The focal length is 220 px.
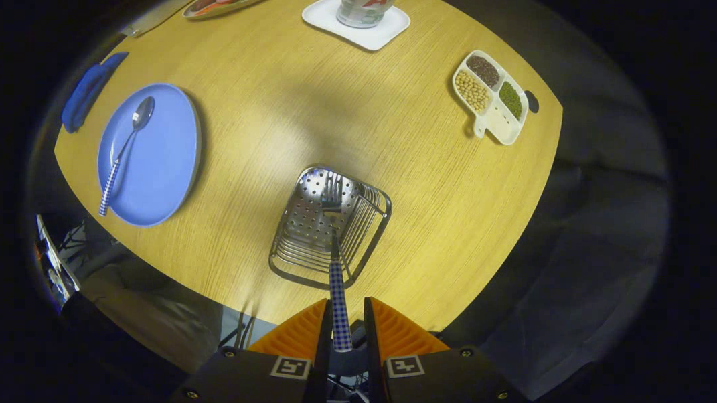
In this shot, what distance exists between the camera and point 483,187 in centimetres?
29.7

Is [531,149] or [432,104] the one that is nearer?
[432,104]

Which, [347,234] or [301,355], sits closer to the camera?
[301,355]

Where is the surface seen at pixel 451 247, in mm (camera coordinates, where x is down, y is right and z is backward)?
(78, 144, -309)

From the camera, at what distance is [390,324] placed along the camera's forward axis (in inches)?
3.94

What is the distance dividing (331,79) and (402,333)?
0.285m

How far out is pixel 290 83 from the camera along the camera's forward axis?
21.7 centimetres

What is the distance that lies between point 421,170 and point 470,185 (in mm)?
86

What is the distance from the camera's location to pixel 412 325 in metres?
0.097

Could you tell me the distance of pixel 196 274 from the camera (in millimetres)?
232

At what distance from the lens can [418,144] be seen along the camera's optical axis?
26.3cm

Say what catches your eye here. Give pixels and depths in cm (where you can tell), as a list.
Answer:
- wire cutlery holder [379,217]
- blue plate [169,160]: 19.5 cm
- spoon [126,143]

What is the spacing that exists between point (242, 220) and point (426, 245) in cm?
25.0

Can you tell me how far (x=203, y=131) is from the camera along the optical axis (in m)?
0.204

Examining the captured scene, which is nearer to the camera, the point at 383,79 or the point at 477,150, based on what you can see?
the point at 383,79

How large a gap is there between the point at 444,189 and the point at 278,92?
254mm

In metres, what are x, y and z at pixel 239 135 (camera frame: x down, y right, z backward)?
(-0.090, -0.136, -0.217)

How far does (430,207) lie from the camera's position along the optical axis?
28.5cm
